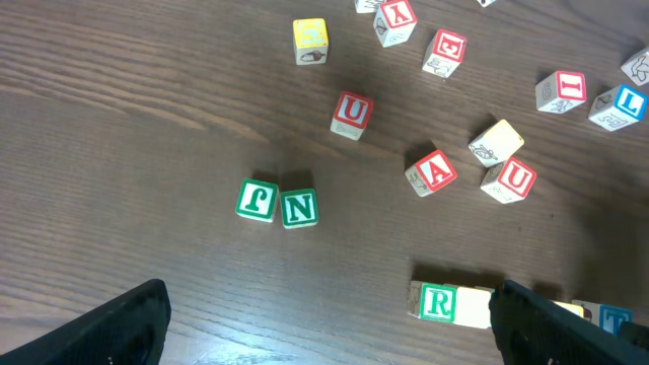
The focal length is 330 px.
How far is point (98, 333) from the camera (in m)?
0.071
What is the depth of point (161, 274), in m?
0.283
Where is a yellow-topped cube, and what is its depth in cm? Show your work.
Pixel: (309, 35)
Opposite edges: (293, 41), (328, 41)
Size in pixels = 328 − 293 = 35 px
Physical size ≈ 3.2 cm
Distance = focal length × physical size / size in pixels = 330 × 3.2 / 35 = 30.2 cm
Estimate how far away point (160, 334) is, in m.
0.094
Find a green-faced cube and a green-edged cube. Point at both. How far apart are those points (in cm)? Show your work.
Green-faced cube: at (258, 194), depth ≈ 27.3 cm
Green-edged cube: at (431, 297), depth ≈ 26.9 cm
Difference across the image ≈ 16.6 cm
Depth difference = 27.3 − 26.9 = 0.4 cm
Total distance = √(difference across the image² + depth difference²) = √(16.6² + 0.4²) = 16.6 cm
